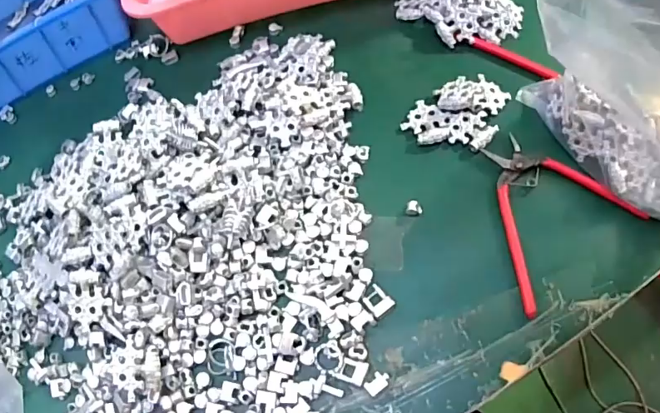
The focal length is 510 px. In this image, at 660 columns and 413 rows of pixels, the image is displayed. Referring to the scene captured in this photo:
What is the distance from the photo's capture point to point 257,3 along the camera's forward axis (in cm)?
47.1

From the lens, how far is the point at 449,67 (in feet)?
1.482

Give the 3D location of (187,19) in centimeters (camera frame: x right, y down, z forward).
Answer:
(-14.5, -18.9, 47.7)

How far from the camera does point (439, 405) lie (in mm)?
322

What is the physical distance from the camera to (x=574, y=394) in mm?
959

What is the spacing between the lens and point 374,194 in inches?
15.48

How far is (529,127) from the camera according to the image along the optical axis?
0.419 metres

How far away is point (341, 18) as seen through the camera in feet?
1.580

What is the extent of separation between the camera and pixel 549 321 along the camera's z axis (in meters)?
0.341

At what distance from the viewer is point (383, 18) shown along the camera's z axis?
0.482 metres

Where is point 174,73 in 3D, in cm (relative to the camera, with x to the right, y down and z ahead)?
(-15.1, -13.0, 46.7)

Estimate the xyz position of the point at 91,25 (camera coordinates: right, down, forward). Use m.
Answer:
(-0.245, -0.188, 0.458)
